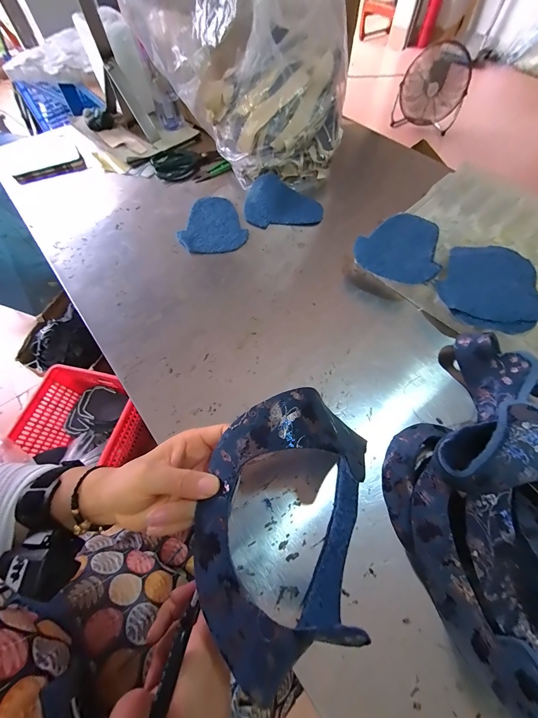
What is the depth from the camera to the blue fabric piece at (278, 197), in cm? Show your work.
Edge pixels: (243, 207), (322, 207)
True span parallel to the image plane ≈ 15.6 cm
Span in the image = 322 - 243 = 79 px
Focal length ≈ 270 px
Depth = focal length · true span / span in the image = 270 · 15.6 / 79 = 53.3 cm
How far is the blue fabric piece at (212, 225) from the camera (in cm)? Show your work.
Edge pixels: (176, 233), (248, 233)
True span parallel to the image plane ≈ 13.7 cm
Span in the image = 248 - 176 = 72 px
Depth = focal length · true span / span in the image = 270 · 13.7 / 72 = 51.4 cm
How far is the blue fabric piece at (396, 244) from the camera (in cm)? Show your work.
Edge pixels: (353, 247), (436, 247)
True span parallel to the image plane ≈ 13.3 cm
Span in the image = 436 - 353 = 83 px
Depth = focal length · true span / span in the image = 270 · 13.3 / 83 = 43.3 cm
